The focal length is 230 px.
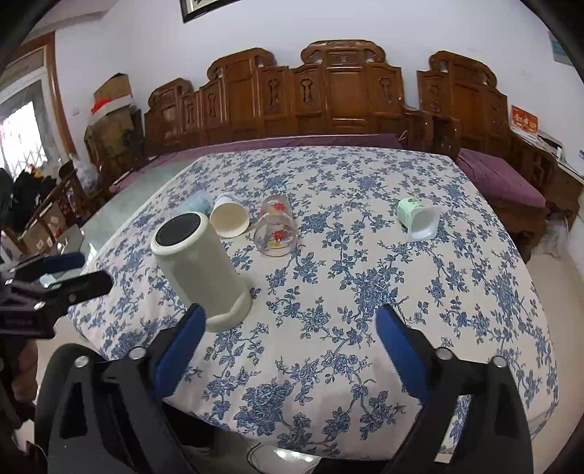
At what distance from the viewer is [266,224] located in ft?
1.094

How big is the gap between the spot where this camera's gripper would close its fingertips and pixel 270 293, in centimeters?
17.8

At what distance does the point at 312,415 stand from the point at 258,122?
61.46 inches

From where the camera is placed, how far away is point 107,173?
133.6 centimetres

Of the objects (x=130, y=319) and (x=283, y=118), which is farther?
(x=283, y=118)

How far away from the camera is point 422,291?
265 millimetres

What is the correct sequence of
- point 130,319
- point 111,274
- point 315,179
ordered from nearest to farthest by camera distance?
point 130,319 → point 111,274 → point 315,179

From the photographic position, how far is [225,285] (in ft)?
0.790

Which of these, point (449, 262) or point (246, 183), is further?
point (246, 183)

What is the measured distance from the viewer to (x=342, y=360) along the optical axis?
220mm

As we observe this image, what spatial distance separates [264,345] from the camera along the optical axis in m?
0.245

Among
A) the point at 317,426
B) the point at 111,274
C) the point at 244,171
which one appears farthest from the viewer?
the point at 244,171

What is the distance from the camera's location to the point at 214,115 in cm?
139.9

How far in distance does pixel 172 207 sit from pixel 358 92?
1.222 meters

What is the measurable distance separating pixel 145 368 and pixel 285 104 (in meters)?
1.523

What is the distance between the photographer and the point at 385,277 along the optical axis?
29.5 centimetres

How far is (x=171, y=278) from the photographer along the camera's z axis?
8.33 inches

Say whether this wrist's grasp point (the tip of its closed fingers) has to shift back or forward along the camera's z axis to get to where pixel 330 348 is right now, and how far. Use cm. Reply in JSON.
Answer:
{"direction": "forward", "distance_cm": 10.3}

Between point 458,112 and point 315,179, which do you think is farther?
point 458,112

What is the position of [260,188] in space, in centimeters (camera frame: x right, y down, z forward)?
(-7.6, -14.2, 54.1)

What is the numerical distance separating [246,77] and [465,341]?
5.557 feet

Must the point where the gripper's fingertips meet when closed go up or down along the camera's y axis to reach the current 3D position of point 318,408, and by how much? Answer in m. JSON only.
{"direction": "down", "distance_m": 0.127}

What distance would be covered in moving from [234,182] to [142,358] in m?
0.586

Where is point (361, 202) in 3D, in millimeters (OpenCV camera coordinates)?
(145, -91, 443)

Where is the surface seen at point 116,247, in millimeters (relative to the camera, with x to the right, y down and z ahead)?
(-446, 5, 451)

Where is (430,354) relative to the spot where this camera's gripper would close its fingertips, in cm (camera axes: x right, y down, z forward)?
(5.5, 0.7, -6.0)

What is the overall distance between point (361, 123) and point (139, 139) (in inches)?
74.78
